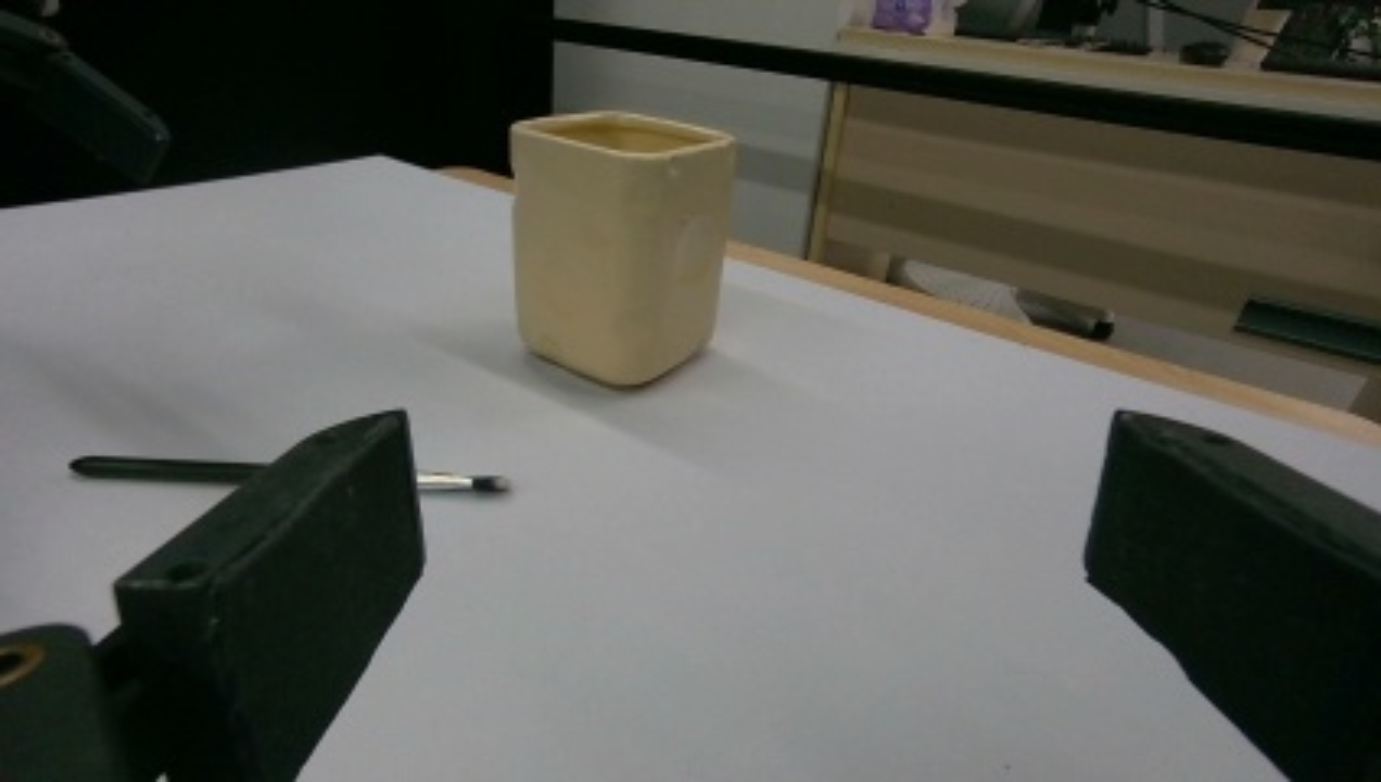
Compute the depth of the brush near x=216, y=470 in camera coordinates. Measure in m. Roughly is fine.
0.25 m

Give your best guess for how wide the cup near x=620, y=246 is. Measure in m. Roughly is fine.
0.10 m

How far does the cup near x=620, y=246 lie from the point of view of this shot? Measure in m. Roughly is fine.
0.29 m

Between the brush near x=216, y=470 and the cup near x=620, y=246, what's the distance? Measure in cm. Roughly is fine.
17 cm

